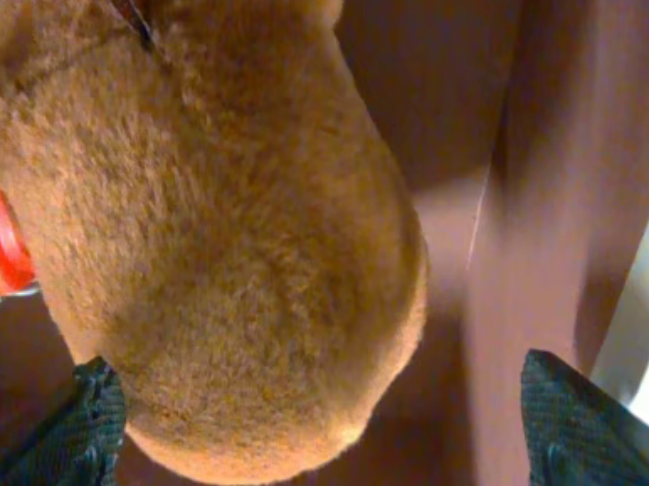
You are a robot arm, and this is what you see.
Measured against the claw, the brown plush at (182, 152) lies left.
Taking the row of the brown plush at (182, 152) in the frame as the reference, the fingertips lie below it.
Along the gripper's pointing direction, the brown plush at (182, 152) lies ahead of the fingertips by 0.011 m.
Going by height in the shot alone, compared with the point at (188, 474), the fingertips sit higher.
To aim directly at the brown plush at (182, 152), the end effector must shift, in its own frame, up.
